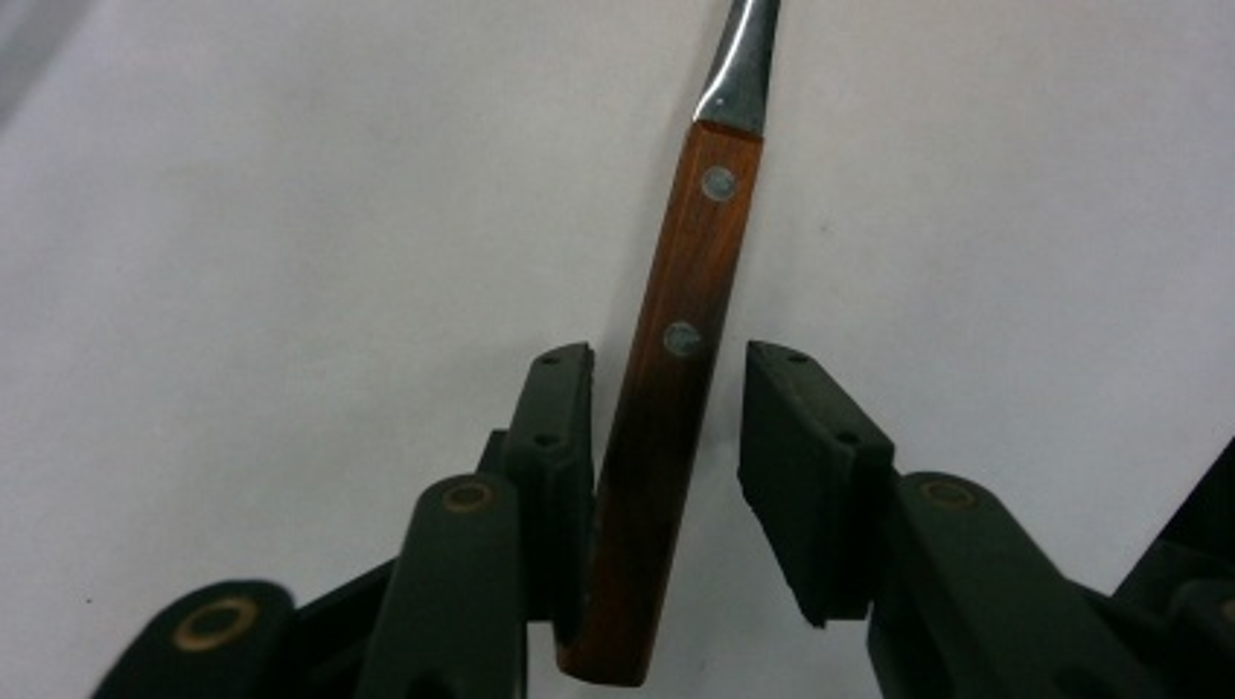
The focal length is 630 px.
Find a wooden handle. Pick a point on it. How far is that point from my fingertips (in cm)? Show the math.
Where the fingertips would meet: at (671, 392), depth ≈ 11.4 cm
Wooden handle: at (645, 476), depth ≈ 11.0 cm
Forward = object depth - fingertip depth = 11.0 - 11.4 = -0.4 cm
Right of the fingertips ≈ -0.5 cm
Down from the fingertips ≈ 1.4 cm
Total distance = √(forward² + right² + down²) = √((-0.4)² + (-0.5)² + 1.4²) = 1.5 cm
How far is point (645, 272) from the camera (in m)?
0.117
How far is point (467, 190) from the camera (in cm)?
11.5
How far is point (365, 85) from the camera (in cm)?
11.4
